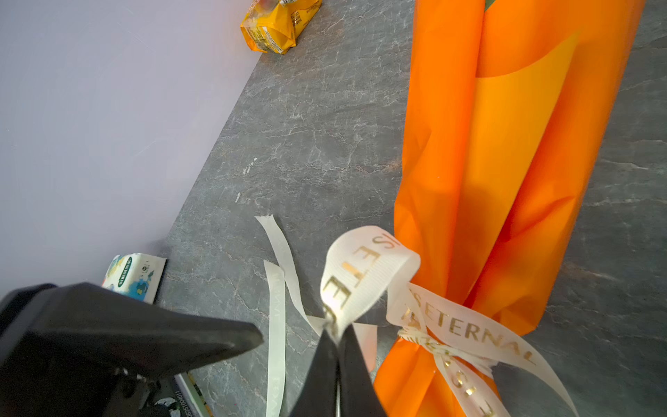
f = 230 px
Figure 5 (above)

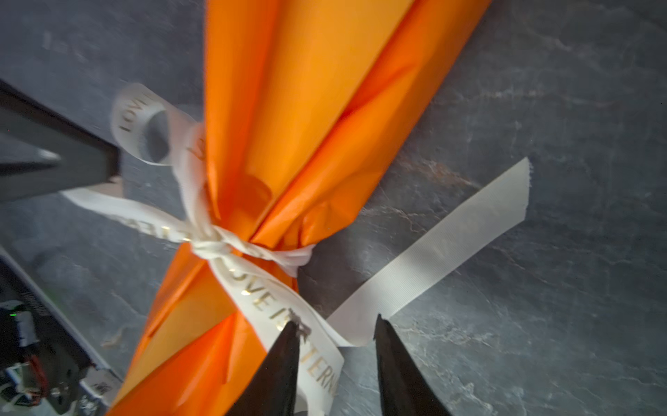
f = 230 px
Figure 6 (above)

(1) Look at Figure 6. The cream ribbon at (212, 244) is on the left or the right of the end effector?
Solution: left
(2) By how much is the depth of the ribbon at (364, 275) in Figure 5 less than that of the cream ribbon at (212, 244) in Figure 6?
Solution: 1.0 inches
